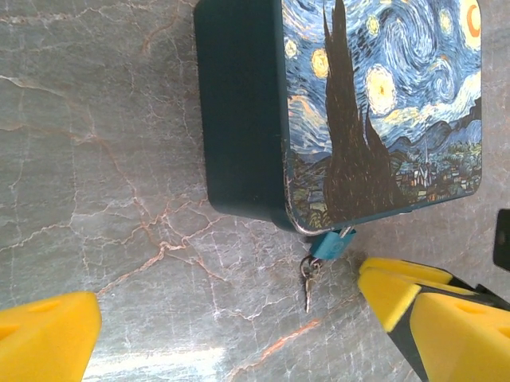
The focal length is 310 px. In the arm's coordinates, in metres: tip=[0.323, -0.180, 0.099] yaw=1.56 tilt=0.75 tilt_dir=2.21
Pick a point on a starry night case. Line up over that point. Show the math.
Starry night case: pixel (343, 105)
Going straight down, the gripper lands at: (157, 255)
Error right in the picture ≈ 0.055 m
Error up in the picture ≈ 0.069 m
Picture right, in the arm's axes = (cos(yaw), sin(yaw)) = (cos(1.56), sin(1.56)) = (0.011, 1.000)
Picture up, in the arm's axes = (-sin(yaw), cos(yaw)) = (-1.000, 0.011)
Move = error right · picture right + error up · picture up = 0.055 · (0.011, 1.000) + 0.069 · (-1.000, 0.011) = (-0.068, 0.056) m
New position = tip + move = (0.323, -0.180) + (-0.068, 0.056) = (0.255, -0.124) m
Distance to move = √((-0.068)² + 0.056²) = 0.088 m
Lined up already (within 0.02 m)? 0.088 ≥ 0.02, so no
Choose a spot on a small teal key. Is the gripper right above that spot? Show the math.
Small teal key: pixel (330, 246)
Going straight down, the gripper lands at: (157, 255)
Error right in the picture ≈ 0.115 m
Error up in the picture ≈ -0.008 m (as if seen from straight overhead; perspective puts the point's pixel above the landing spot)
Picture right, in the arm's axes = (cos(yaw), sin(yaw)) = (cos(1.56), sin(1.56)) = (0.011, 1.000)
Picture up, in the arm's axes = (-sin(yaw), cos(yaw)) = (-1.000, 0.011)
Move = error right · picture right + error up · picture up = 0.115 · (0.011, 1.000) + (-0.008) · (-1.000, 0.011) = (0.009, 0.115) m
New position = tip + move = (0.323, -0.180) + (0.009, 0.115) = (0.332, -0.065) m
Distance to move = √(0.009² + 0.115²) = 0.115 m
Lined up (within 0.02 m)? 0.115 ≥ 0.02, so no
